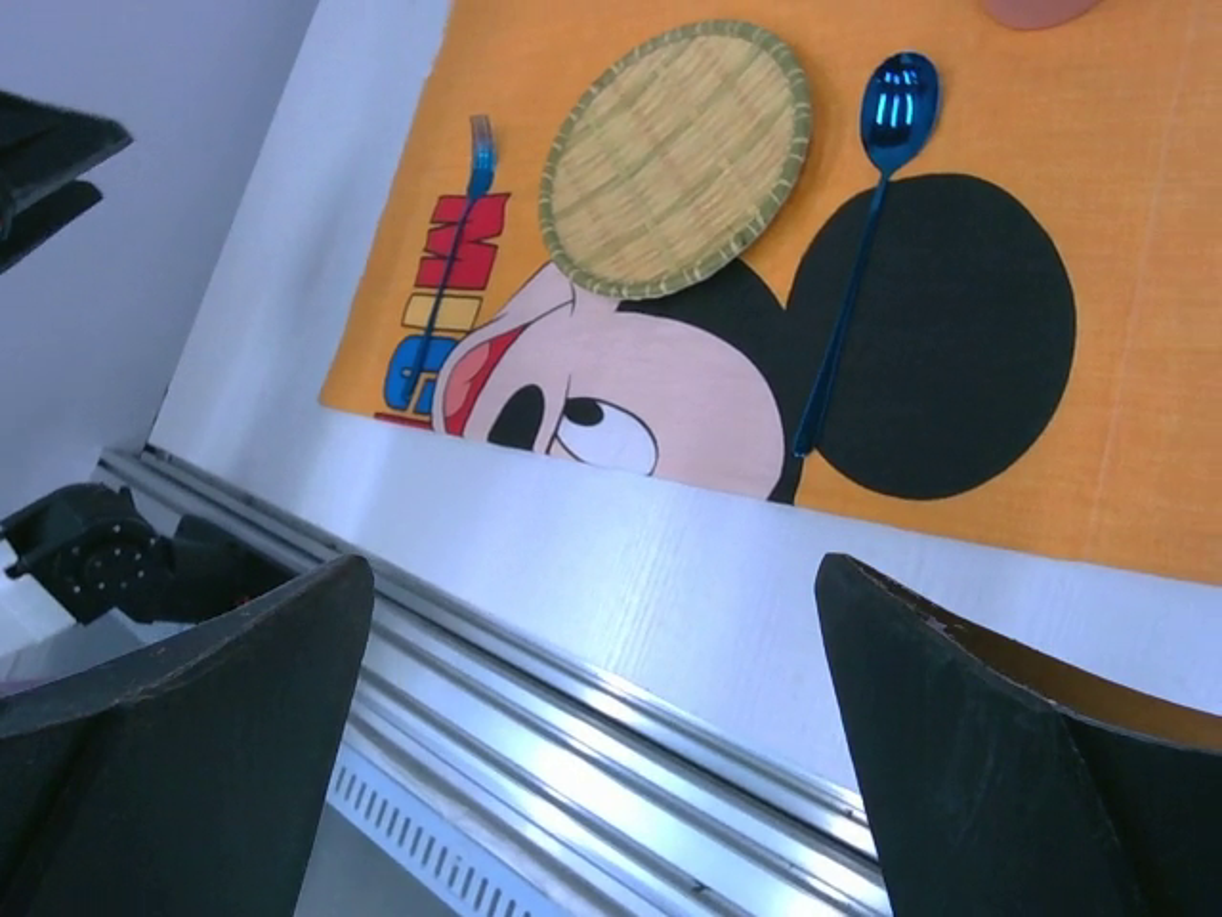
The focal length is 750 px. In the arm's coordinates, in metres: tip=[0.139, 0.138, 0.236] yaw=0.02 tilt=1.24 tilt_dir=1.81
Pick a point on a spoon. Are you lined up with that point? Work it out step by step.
Spoon: pixel (902, 96)
Going straight down, the gripper lands at: (864, 643)
Gap right in the image: about 0.050 m
Gap up in the image: about 0.259 m
Image right, in the arm's axes = (cos(yaw), sin(yaw)) = (cos(0.02), sin(0.02)) = (1.000, 0.020)
Image up, in the arm's axes = (-sin(yaw), cos(yaw)) = (-0.020, 1.000)
Move = gap right * image right + gap up * image up = 0.050 * (1.000, 0.020) + 0.259 * (-0.020, 1.000) = (0.045, 0.260) m
Goal = tip + move = (0.139, 0.138) + (0.045, 0.260) = (0.184, 0.398) m
Distance to move = sqrt(0.045^2 + 0.260^2) = 0.264 m
Lined up (within 0.02 m)? 0.264 >= 0.02, so no
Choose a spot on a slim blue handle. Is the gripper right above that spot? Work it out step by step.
Slim blue handle: pixel (808, 438)
Going straight down, the gripper lands at: (864, 643)
Gap right in the image: about -0.018 m
Gap up in the image: about 0.100 m
Image right, in the arm's axes = (cos(yaw), sin(yaw)) = (cos(0.02), sin(0.02)) = (1.000, 0.020)
Image up, in the arm's axes = (-sin(yaw), cos(yaw)) = (-0.020, 1.000)
Move = gap right * image right + gap up * image up = -0.018 * (1.000, 0.020) + 0.100 * (-0.020, 1.000) = (-0.020, 0.100) m
Goal = tip + move = (0.139, 0.138) + (-0.020, 0.100) = (0.119, 0.238) m
Distance to move = sqrt((-0.020)^2 + 0.100^2) = 0.102 m
Lined up (within 0.02 m)? 0.102 >= 0.02, so no
